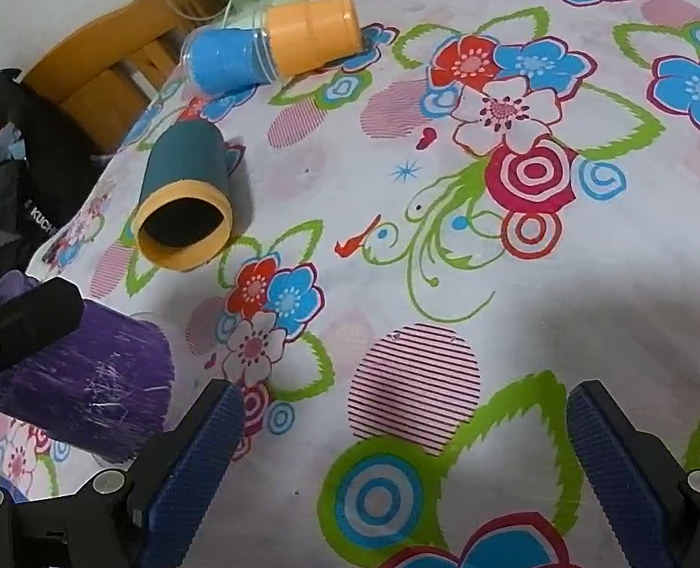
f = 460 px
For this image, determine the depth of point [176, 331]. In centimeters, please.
Depth: 27.6 centimeters.
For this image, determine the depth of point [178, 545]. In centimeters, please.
Depth: 7.5 centimeters.
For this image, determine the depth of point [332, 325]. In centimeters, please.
Depth: 22.4 centimeters.
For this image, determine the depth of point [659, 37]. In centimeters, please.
Depth: 22.4 centimeters.
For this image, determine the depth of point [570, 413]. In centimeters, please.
Depth: 10.6 centimeters.
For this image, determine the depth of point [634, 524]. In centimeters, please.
Depth: 6.7 centimeters.
